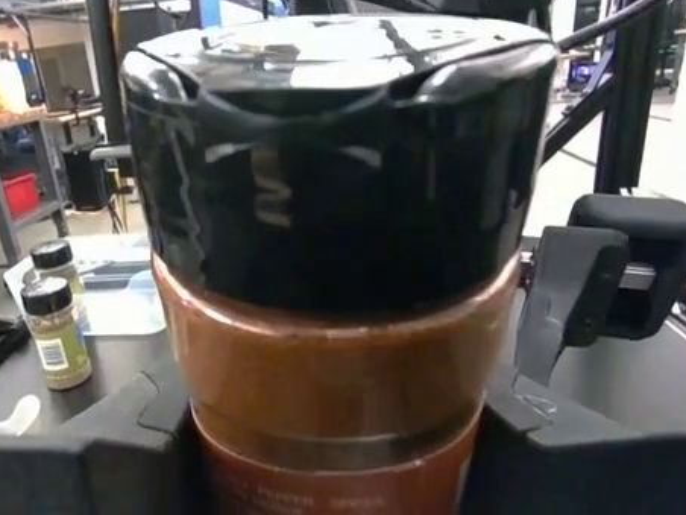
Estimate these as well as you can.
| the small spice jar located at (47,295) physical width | 41 millimeters |
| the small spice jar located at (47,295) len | 111 millimeters |
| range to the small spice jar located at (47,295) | 459 millimeters |
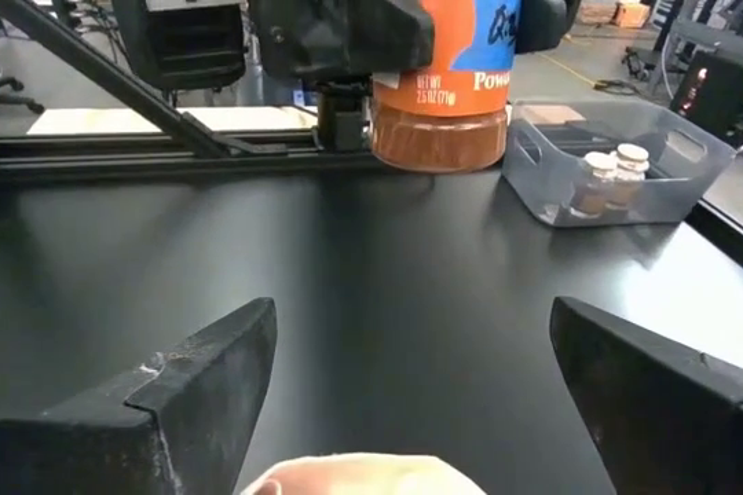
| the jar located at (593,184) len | 67 millimeters |
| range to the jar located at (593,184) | 429 millimeters |
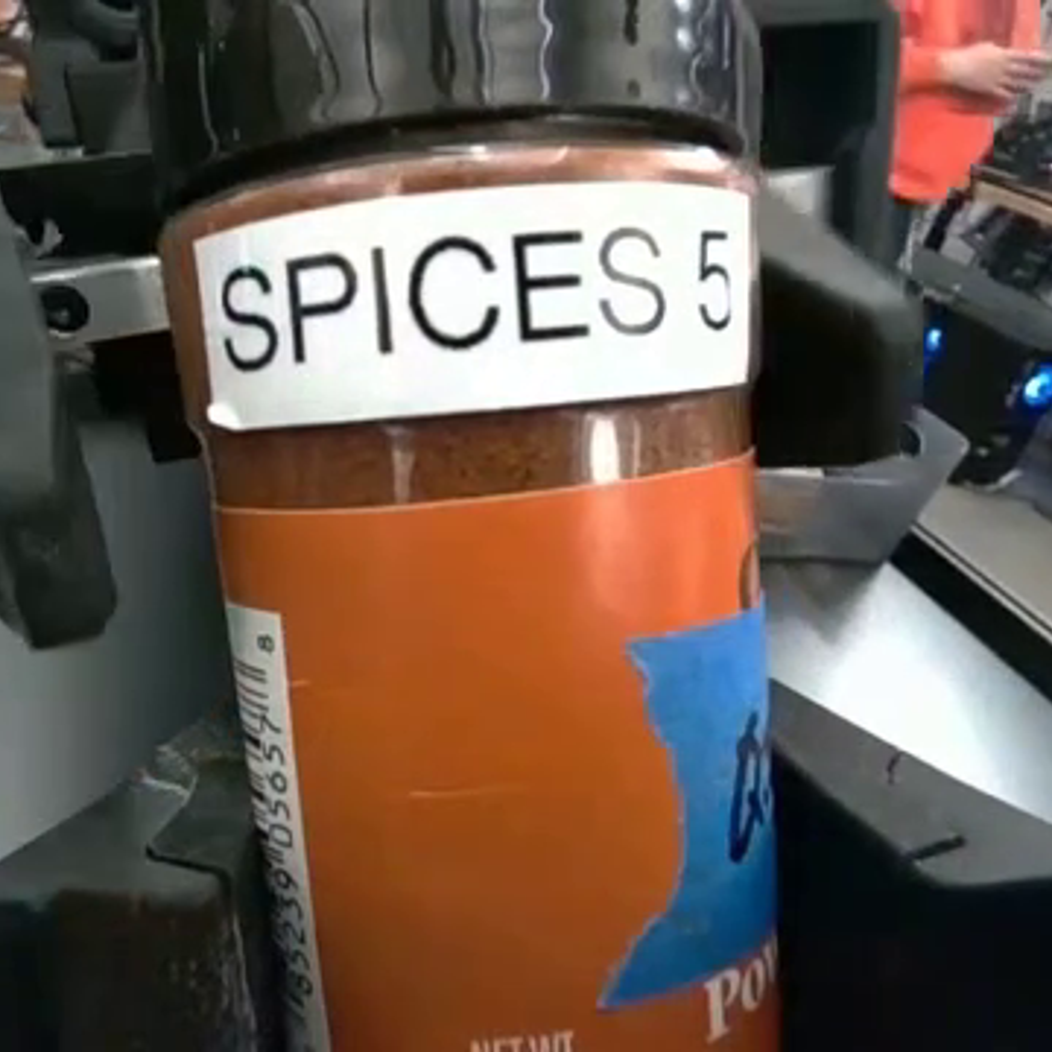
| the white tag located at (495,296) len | 37 millimeters |
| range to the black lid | 56 millimeters |
